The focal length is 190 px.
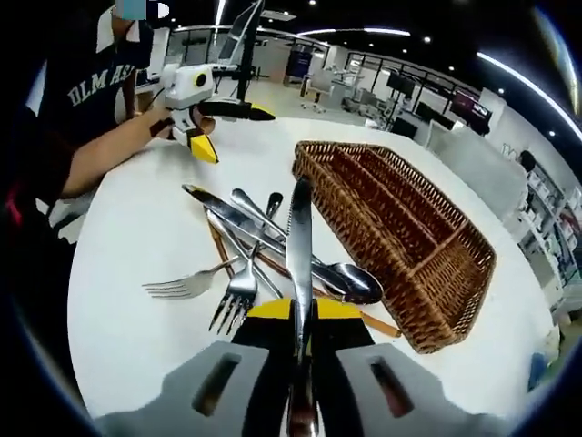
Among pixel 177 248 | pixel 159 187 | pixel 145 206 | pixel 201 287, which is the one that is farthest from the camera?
pixel 159 187

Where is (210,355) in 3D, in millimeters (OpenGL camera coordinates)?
(-34, -54, -51)

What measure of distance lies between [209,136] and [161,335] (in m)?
0.36

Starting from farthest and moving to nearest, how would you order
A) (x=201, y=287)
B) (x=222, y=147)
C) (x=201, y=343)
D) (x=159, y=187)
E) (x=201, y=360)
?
(x=222, y=147) → (x=159, y=187) → (x=201, y=287) → (x=201, y=343) → (x=201, y=360)

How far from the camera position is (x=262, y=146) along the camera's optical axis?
11.89 inches

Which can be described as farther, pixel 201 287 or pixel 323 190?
pixel 323 190

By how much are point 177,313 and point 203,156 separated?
6.53 inches

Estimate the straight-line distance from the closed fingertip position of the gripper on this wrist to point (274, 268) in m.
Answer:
0.04

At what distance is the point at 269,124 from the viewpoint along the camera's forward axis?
39.2cm

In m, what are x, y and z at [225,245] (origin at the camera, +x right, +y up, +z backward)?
(-0.066, -0.028, -0.156)

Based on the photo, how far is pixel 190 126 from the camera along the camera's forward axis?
203mm

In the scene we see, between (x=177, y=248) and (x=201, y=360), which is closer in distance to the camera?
(x=201, y=360)

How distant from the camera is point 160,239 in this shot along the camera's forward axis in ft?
0.49

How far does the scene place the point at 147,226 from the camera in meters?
0.16

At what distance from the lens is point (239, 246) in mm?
151

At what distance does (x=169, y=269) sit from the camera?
0.13 meters

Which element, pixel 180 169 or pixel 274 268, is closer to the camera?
pixel 274 268

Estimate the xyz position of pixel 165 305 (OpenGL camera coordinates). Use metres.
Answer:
(-0.103, -0.070, -0.107)

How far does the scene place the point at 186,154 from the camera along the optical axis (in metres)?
0.28

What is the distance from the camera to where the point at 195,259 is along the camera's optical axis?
0.461 ft

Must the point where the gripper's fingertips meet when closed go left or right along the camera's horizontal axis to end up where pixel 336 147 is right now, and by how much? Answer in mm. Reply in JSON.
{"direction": "right", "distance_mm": 45}

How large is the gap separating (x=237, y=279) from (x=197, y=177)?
0.16 meters

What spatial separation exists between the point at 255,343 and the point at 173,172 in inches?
10.53

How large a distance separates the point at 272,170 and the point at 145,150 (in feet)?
1.04

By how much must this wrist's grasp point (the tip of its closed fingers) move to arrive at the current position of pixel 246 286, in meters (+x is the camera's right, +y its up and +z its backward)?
(-0.051, 0.001, -0.002)

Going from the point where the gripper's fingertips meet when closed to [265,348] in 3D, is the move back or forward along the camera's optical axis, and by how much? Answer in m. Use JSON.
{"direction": "back", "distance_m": 0.066}
